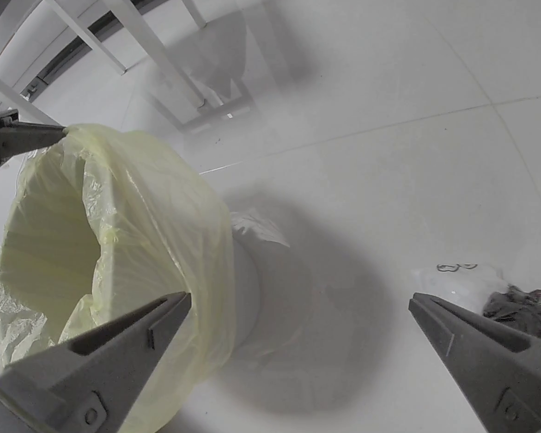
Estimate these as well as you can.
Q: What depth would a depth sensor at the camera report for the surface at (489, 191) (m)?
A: 0.242 m.
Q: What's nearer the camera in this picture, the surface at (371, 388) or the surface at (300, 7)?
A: The surface at (371, 388).
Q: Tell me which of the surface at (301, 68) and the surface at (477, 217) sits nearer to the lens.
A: The surface at (477, 217).
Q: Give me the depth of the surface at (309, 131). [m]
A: 0.363 m.
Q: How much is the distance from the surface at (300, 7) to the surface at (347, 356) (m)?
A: 0.739 m.
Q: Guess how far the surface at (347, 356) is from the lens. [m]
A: 0.265 m.
